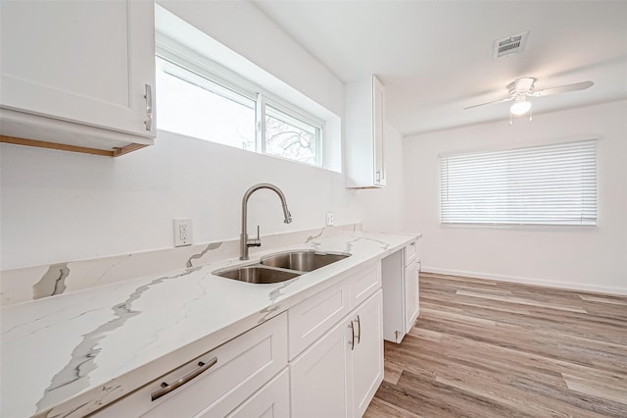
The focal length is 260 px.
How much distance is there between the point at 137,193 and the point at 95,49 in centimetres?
51

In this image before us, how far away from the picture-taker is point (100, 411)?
42 cm

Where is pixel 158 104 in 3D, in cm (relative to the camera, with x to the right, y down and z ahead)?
(-76, -51, 126)

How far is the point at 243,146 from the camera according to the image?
1717mm

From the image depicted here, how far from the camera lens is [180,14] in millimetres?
1192

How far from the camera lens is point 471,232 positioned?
4.06 metres

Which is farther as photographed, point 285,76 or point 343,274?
point 285,76

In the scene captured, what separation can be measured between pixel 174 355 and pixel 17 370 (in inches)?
9.5

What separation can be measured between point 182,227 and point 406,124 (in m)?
3.66

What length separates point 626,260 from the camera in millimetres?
3166

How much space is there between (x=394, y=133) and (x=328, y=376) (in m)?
3.84

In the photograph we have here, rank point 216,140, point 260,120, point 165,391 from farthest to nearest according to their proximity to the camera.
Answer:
point 260,120 > point 216,140 > point 165,391

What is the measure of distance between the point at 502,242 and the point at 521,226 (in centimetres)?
34

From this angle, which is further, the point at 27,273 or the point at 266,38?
the point at 266,38

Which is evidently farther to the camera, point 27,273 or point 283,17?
point 283,17

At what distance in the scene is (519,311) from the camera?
9.14 feet

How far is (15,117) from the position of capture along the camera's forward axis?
23.9 inches

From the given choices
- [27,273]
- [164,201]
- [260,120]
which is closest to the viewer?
[27,273]

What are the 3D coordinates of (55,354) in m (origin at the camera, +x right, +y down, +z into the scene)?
(-0.49, 0.27, 0.49)

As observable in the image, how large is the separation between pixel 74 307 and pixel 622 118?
5259mm

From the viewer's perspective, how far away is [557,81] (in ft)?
8.43

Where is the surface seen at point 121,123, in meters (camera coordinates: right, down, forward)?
(-0.57, -0.25, 0.77)

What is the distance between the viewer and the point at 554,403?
4.94ft
